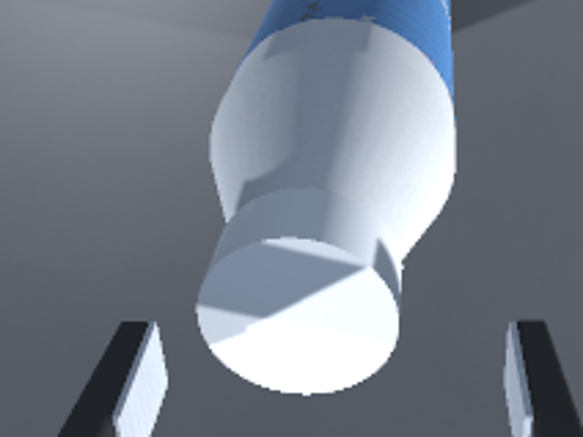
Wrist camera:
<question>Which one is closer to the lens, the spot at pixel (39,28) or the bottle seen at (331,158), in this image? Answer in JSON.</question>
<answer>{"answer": "bottle seen at (331,158)"}</answer>
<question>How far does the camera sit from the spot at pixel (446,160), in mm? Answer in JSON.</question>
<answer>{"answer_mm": 153}</answer>
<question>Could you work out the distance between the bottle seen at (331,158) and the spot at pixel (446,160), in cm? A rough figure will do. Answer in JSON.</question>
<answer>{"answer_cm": 3}</answer>
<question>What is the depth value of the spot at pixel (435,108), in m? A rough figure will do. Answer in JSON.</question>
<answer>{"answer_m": 0.15}</answer>
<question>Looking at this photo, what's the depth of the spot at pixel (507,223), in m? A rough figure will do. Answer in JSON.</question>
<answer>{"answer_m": 0.29}</answer>
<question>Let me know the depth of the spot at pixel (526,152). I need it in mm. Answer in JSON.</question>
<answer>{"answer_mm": 272}</answer>
